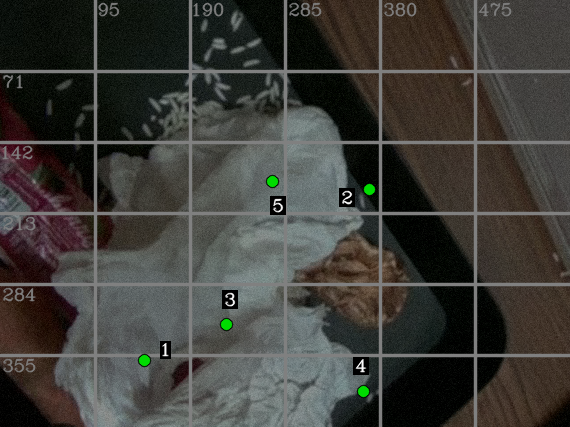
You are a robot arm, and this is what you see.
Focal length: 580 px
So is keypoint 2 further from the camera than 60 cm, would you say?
No.

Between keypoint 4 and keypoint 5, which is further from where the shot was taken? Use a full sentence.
From the camera's viewpoint, the farther of keypoint 5 and keypoint 4 is keypoint 4.

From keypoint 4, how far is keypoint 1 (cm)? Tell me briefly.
Keypoint 4 and keypoint 1 are 11.3 cm apart.

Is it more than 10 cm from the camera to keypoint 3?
Yes.

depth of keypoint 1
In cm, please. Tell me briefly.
By my estimate, keypoint 1 is 21.6 cm from the camera.

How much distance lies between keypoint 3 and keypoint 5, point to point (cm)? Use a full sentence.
A string stretched from keypoint 3 to keypoint 5 would measure 5.9 cm.

